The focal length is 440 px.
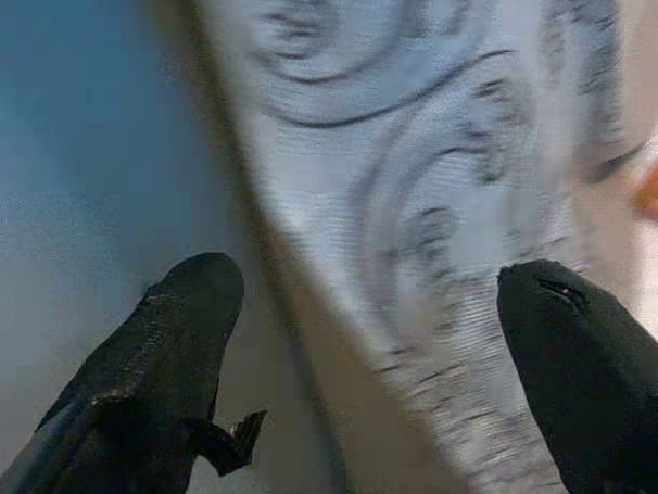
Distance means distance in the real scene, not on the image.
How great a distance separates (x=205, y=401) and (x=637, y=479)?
0.219 feet

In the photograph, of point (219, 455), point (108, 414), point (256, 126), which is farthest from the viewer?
point (256, 126)

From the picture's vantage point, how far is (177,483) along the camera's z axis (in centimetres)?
7.1

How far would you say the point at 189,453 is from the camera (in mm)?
74

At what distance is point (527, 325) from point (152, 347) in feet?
0.226

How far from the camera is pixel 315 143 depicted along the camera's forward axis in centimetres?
11.6

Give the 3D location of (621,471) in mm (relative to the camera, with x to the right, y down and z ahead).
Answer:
(41, 32, 62)

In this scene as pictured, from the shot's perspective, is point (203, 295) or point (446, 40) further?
point (446, 40)

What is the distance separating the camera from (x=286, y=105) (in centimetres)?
10.9

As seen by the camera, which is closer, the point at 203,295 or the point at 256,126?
the point at 203,295

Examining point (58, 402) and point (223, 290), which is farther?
point (223, 290)

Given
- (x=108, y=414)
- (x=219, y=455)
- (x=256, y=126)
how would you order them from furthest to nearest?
(x=256, y=126)
(x=219, y=455)
(x=108, y=414)

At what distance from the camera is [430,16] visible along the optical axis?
11.5 centimetres

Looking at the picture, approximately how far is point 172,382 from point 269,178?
0.200 feet

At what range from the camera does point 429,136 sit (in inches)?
4.90

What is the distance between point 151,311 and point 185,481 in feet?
0.095

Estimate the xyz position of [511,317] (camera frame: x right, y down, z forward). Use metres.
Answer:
(0.039, 0.015, 0.095)

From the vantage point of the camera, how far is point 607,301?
0.076m

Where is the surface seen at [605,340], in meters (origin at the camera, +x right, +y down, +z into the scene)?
(0.042, 0.014, 0.068)

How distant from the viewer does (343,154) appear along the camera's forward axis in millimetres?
119

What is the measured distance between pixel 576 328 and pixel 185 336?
2.50 inches

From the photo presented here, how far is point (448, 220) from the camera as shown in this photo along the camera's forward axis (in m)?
0.133
